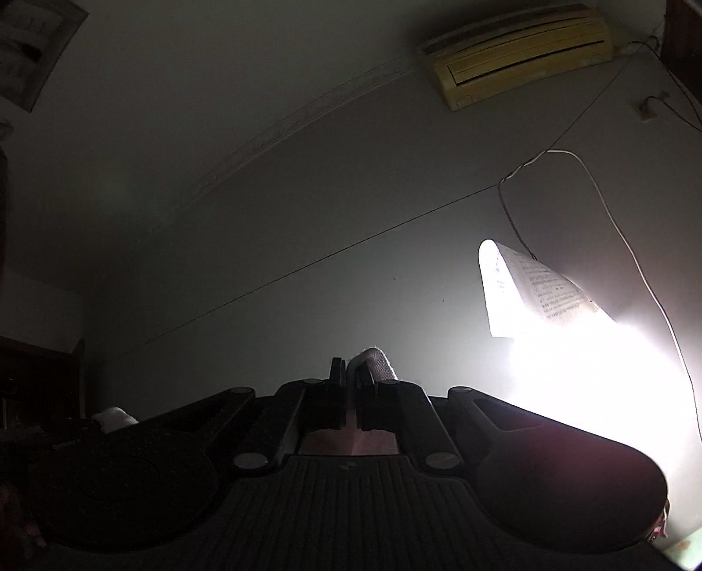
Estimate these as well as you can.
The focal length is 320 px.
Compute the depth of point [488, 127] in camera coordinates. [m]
approx. 0.879 meters
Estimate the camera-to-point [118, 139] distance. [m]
approx. 0.965 meters
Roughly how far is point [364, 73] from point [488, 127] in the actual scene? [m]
approx. 0.524 meters
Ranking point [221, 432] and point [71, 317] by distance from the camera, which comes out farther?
point [71, 317]
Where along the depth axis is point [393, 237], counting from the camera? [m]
approx. 0.941 meters
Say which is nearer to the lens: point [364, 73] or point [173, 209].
point [364, 73]
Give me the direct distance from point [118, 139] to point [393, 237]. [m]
approx. 1.136 meters
